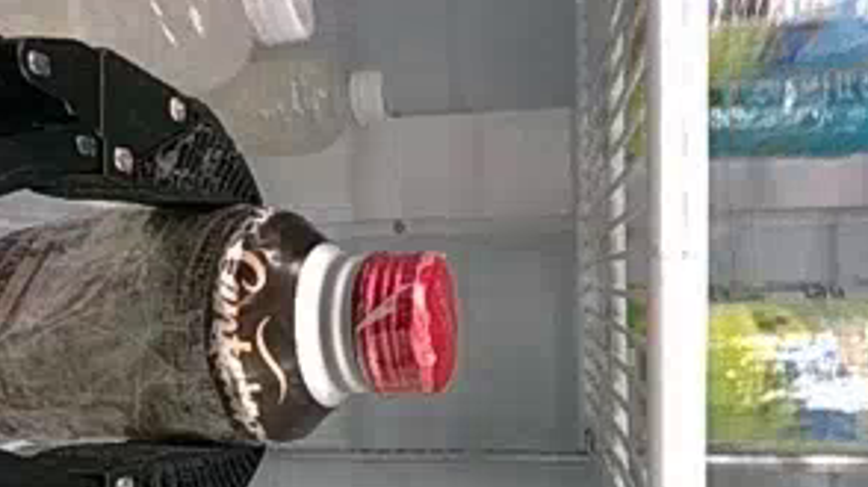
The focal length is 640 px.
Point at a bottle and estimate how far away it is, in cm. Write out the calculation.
Location: (155, 323)
Opposite edges: (202, 213), (202, 438)
Apparent size = 438 - 213 = 225 px
Real size ~ 5.8 cm
Distance from the camera = focal length * real size / apparent size = 640 * 5.8 / 225 = 16.5 cm
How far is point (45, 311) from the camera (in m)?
0.165
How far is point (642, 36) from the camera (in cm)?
24.0
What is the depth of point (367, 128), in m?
0.521
